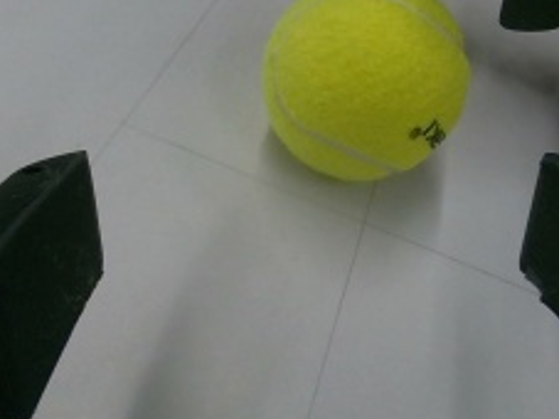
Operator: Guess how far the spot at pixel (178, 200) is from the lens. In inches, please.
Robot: 6.9 inches.
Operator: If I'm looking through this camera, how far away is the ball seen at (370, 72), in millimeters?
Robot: Estimated at 149 millimeters.
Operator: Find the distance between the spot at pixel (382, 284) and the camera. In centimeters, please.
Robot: Close to 17.5 centimeters.
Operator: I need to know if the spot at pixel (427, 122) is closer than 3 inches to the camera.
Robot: nope
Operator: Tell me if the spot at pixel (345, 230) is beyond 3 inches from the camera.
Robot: yep
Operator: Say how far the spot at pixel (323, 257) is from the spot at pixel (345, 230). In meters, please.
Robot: It comes to 0.015 meters.
